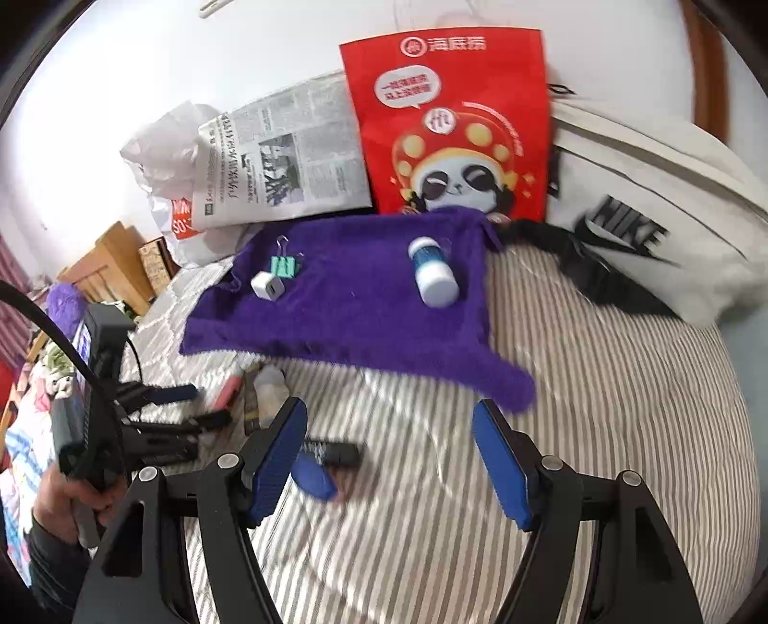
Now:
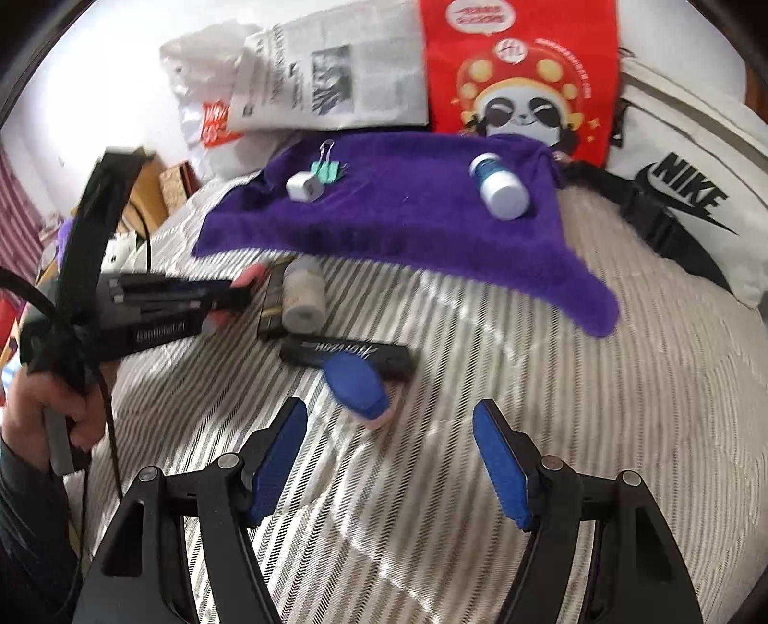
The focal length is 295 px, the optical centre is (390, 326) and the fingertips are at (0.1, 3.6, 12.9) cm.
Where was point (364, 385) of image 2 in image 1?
[321, 479]
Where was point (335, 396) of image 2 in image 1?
[301, 487]
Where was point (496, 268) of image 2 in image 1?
[422, 366]
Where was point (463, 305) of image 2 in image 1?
[398, 399]
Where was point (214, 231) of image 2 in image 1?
[196, 335]
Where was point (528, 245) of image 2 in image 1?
[446, 347]
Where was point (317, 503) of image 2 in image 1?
[300, 556]
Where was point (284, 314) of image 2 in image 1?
[260, 421]
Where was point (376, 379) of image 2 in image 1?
[330, 474]
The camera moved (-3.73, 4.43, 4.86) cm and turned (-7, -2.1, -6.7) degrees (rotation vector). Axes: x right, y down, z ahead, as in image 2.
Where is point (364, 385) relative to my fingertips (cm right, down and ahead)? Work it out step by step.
In image 1: (321, 479)
Lens distortion: too large to triangulate
Depth ≈ 12.6 cm
Right of the camera = (x − centre x) × depth ÷ focal length = (364 − 390) × 12.6 ÷ 295 = -1.1 cm
Down from the camera = (y − centre y) × depth ÷ focal length = (385 − 326) × 12.6 ÷ 295 = 2.5 cm
Offset = (right, down, depth) − fingertips = (-1.1, 2.5, 12.6) − (0.1, 3.6, 12.9) = (-1.2, -1.1, -0.3) cm
Between the fingers? maybe
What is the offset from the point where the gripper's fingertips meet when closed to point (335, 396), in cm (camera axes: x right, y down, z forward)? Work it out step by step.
In image 1: (301, 487)
Lens distortion: too large to triangulate
Depth ≈ 12.6 cm
Right of the camera = (x − centre x) × depth ÷ focal length = (335 − 390) × 12.6 ÷ 295 = -2.3 cm
Down from the camera = (y − centre y) × depth ÷ focal length = (396 − 326) × 12.6 ÷ 295 = 3.0 cm
Offset = (right, down, depth) − fingertips = (-2.3, 3.0, 12.6) − (0.1, 3.6, 12.9) = (-2.4, -0.6, -0.3) cm
Between the fingers? maybe
